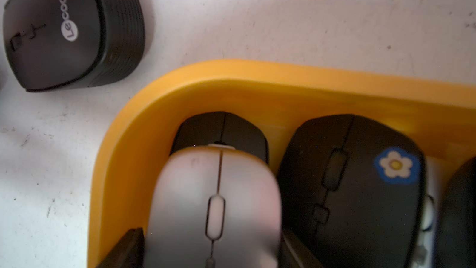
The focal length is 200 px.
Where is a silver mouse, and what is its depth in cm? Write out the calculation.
Pixel: (215, 219)
Endpoints: (148, 223), (280, 234)
Apparent size = sqrt((280 - 148)^2 + (234 - 223)^2) = 132 px
Physical size ≈ 5.2 cm
Depth = focal length * physical size / apparent size = 200 * 5.2 / 132 = 7.9 cm
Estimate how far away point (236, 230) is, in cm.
7.7
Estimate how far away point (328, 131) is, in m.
0.090
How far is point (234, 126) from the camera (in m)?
0.106
